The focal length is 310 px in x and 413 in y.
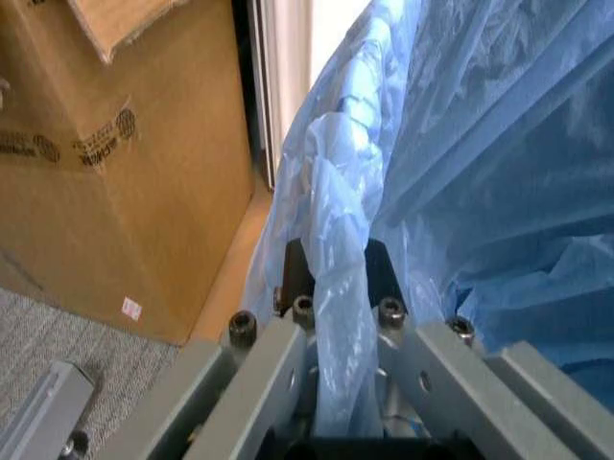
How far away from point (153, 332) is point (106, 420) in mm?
117

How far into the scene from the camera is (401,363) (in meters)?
0.09

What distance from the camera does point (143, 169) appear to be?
389 mm

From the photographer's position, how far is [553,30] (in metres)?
0.16

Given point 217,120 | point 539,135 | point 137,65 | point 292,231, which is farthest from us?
point 217,120

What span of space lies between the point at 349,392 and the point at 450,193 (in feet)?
0.59

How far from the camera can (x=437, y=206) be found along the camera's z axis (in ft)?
0.77

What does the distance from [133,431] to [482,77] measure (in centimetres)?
20.7

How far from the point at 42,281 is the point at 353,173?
0.62m

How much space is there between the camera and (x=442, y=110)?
196mm

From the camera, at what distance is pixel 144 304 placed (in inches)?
18.63

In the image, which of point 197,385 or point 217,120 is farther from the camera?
point 217,120

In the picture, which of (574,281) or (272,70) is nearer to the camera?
(574,281)

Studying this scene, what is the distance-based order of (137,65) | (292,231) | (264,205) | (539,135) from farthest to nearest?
1. (264,205)
2. (137,65)
3. (539,135)
4. (292,231)

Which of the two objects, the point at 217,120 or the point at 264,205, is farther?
the point at 264,205

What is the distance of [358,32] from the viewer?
137mm

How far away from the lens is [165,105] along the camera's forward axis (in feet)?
1.33

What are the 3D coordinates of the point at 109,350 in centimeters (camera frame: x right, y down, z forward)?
(-34.1, 15.7, 54.3)

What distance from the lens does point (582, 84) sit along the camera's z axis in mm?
166

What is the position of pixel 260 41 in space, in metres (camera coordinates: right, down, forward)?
(-0.077, -0.253, 0.551)

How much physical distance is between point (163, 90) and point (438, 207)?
0.35 metres

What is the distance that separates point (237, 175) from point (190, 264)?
0.604ft

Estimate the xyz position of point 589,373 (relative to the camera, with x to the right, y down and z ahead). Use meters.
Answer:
(0.180, 0.067, 0.195)
